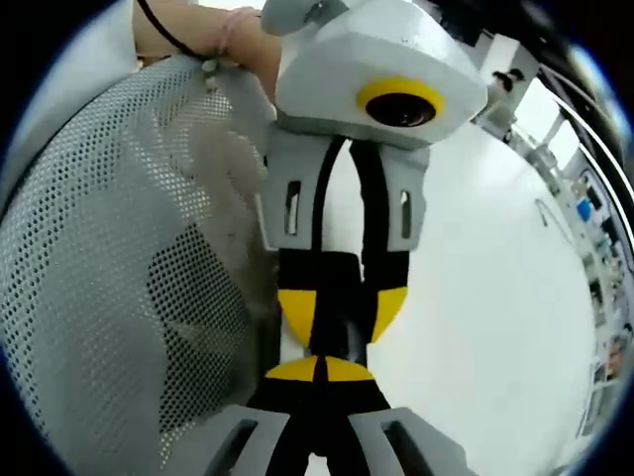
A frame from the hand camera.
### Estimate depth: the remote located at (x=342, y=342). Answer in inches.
approx. 4.9in

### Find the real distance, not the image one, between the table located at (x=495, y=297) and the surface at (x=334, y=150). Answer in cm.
approx. 23.7cm

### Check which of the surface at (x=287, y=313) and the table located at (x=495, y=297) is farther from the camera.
the table located at (x=495, y=297)

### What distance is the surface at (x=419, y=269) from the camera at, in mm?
approx. 179mm

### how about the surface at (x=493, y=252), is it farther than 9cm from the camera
yep

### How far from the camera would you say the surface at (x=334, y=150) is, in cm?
approx. 9.5cm

